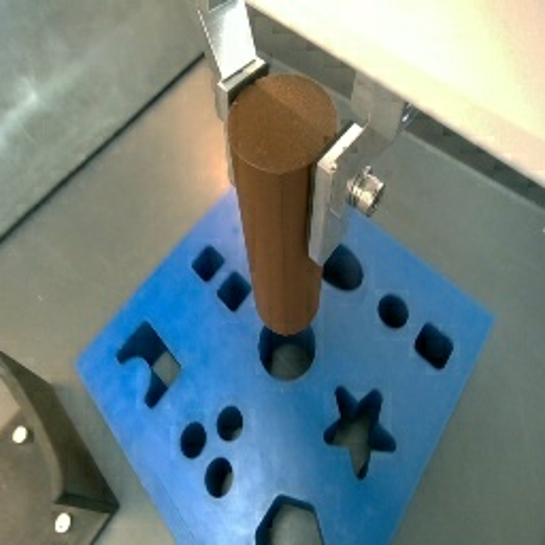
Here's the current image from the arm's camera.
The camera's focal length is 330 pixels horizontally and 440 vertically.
Q1. Camera-wise, the spot at pixel x=537, y=343 or the spot at pixel x=90, y=141, which is closer?
A1. spot at pixel x=537, y=343

Q2. Camera-wise, the spot at pixel x=128, y=320 or the spot at pixel x=116, y=209, which is closer?
A2. spot at pixel x=128, y=320

Q3. Camera-wise, the spot at pixel x=54, y=488 or the spot at pixel x=522, y=331, which is closer?
A3. spot at pixel x=54, y=488

